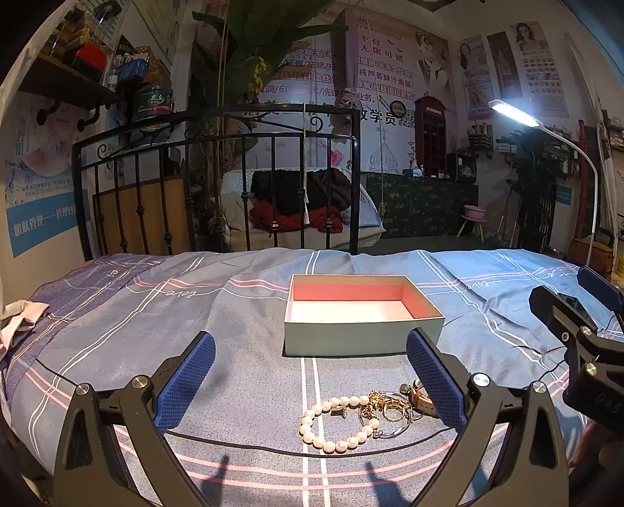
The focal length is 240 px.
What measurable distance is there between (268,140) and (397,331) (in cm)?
256.5

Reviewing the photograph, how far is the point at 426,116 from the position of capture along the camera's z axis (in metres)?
2.528

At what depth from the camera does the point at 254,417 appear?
0.578 feet

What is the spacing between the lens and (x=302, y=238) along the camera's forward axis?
0.986 m

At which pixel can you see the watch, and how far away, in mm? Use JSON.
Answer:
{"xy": [419, 398], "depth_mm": 179}

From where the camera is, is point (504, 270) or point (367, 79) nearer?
point (504, 270)

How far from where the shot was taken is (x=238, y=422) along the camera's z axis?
0.166 metres

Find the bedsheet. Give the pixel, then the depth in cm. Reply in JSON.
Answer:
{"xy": [242, 312], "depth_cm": 35.1}

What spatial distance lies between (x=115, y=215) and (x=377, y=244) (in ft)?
7.188

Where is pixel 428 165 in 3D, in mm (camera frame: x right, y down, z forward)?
(1560, -1293, 2736)

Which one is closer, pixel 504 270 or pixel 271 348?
pixel 271 348

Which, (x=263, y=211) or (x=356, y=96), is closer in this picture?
(x=263, y=211)

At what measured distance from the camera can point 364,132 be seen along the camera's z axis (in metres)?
2.539

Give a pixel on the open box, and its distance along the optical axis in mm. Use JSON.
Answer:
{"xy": [363, 339], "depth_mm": 262}

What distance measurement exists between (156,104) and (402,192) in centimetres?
242.1

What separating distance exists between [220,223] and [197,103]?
1.572 meters

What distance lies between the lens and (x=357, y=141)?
2.931ft

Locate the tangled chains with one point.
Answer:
(386, 406)

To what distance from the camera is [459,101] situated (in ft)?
8.273

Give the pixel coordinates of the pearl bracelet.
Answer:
(339, 423)

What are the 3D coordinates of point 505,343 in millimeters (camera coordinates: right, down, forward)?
(284, 117, 251)

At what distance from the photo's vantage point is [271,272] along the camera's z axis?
471 millimetres
